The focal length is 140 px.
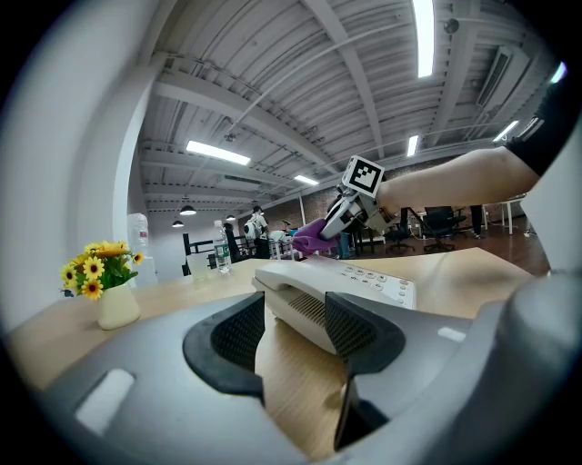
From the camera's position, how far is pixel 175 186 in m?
3.535

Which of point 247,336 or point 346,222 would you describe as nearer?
point 247,336

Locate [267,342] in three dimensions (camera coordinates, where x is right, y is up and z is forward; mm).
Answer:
(-31, -143, 145)

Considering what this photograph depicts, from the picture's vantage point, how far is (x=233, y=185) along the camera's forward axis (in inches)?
172.45

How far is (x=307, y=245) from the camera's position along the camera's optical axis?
0.302m

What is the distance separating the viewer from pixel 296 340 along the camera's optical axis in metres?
0.146

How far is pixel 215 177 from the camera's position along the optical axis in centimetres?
383.3

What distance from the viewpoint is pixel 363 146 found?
3353mm

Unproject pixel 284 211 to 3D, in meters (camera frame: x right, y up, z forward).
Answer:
(-0.316, 0.781, 5.464)

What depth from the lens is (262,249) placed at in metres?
2.891

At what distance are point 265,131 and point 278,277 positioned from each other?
274.4 cm

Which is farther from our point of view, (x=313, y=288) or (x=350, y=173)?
(x=350, y=173)

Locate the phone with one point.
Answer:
[314,279]

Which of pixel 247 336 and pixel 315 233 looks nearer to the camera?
pixel 247 336

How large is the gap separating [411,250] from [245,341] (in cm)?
398.9

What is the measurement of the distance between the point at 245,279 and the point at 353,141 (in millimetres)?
4123

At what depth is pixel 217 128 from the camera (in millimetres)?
2081

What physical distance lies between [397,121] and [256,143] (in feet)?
11.069
